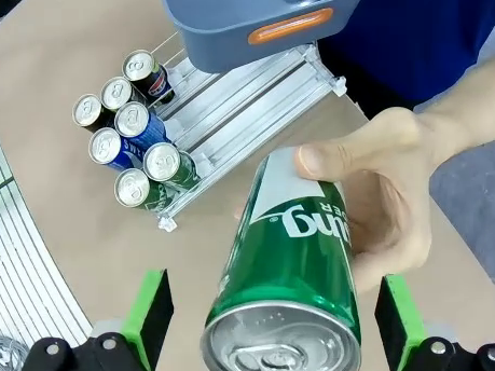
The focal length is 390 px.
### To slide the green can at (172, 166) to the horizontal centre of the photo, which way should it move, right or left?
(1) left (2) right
(2) right

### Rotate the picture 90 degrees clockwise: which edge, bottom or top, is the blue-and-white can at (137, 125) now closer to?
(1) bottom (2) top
(2) top

